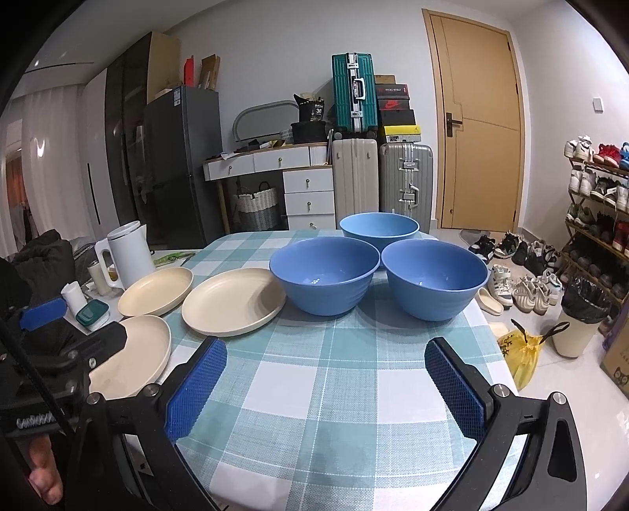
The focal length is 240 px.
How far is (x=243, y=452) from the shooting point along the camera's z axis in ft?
0.61

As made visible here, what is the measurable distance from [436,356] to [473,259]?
32.8cm

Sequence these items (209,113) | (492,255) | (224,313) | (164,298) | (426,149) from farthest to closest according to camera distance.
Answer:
1. (209,113)
2. (492,255)
3. (426,149)
4. (164,298)
5. (224,313)

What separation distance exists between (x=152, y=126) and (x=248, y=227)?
4.409 feet

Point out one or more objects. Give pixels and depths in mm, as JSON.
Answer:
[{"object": "kettle", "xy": [128, 256], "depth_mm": 575}]

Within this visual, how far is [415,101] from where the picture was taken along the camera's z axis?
1550 mm

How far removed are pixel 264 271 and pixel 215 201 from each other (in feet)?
5.94

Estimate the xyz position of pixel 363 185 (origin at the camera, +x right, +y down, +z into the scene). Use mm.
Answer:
(252, -573, 1518)

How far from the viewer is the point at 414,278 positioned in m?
0.41

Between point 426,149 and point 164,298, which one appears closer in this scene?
point 164,298

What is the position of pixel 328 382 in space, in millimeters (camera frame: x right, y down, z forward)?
(3, 132, 269)

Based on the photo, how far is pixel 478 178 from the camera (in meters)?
1.77

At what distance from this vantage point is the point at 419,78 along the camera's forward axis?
143.2cm

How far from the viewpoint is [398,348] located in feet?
1.01

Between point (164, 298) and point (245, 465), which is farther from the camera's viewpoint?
point (164, 298)

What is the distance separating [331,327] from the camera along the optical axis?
35.8 cm

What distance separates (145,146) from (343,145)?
5.846 ft

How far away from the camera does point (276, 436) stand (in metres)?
0.21
